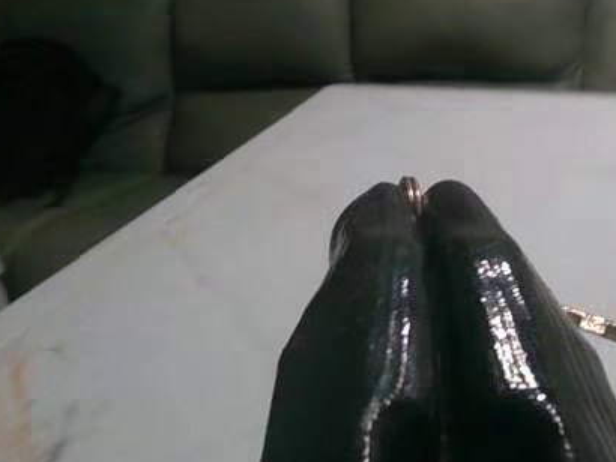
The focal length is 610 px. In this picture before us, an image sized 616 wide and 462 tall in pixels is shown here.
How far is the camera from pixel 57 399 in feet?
1.002

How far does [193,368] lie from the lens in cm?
31.5

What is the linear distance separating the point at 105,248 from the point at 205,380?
7.03 inches

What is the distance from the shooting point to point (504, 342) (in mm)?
63

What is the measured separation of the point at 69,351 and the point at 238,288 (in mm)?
95

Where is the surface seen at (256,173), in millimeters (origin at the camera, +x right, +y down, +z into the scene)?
(-47, -53, 565)

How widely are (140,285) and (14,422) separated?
0.116m

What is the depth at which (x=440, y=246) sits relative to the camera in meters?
0.076

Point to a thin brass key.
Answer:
[613,332]

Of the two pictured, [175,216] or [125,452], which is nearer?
[125,452]

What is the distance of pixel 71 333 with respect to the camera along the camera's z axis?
1.164 ft

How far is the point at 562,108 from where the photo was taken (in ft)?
2.534

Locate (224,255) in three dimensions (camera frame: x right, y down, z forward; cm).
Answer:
(-5.5, 1.6, 42.1)

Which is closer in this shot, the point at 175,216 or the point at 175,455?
the point at 175,455

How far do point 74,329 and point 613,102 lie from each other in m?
0.727

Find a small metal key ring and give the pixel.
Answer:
(410, 188)

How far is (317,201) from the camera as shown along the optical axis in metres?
0.489

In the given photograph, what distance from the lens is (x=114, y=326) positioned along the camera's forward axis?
356mm

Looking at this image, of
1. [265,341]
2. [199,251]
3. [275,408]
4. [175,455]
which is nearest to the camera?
[275,408]
